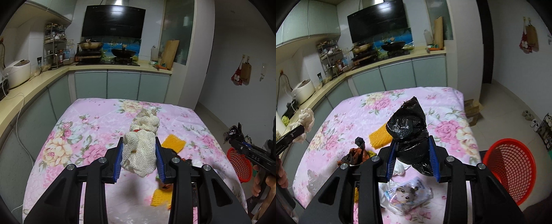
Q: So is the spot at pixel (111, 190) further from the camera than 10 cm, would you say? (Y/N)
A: Y
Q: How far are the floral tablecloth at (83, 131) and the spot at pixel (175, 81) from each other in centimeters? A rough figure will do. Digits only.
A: 111
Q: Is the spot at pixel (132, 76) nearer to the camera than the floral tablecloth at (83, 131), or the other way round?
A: floral tablecloth at (83, 131)
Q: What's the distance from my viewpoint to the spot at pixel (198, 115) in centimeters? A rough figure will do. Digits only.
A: 199
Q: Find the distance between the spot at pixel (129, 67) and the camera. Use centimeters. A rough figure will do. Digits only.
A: 105
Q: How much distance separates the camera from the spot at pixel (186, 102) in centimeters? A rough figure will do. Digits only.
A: 115
